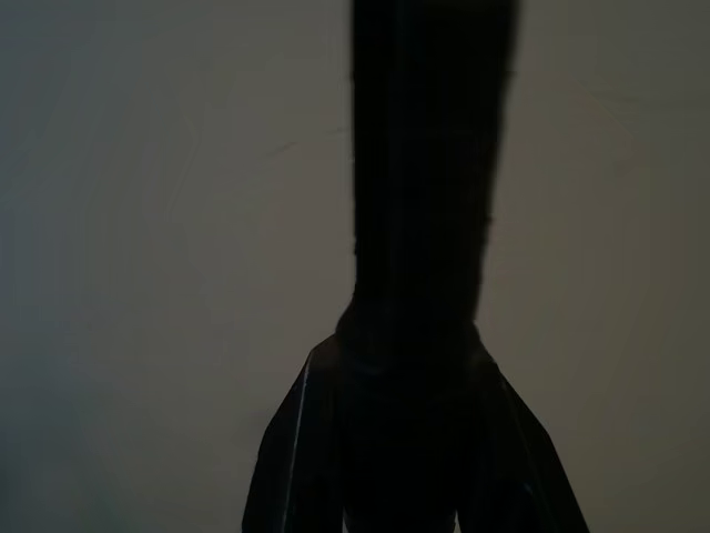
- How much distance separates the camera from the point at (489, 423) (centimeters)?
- Measured from the camera, the point at (489, 423) is 7.1 cm away.
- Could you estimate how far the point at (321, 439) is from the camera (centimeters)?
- From the viewpoint of this photo, the point at (321, 439) is 6.7 cm away.
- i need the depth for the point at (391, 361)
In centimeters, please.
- Looking through the camera, the point at (391, 361) is about 7.3 cm away.
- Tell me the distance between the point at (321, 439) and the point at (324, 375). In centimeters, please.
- As the crow flies, the point at (321, 439) to the point at (324, 375) is 1.2 cm.
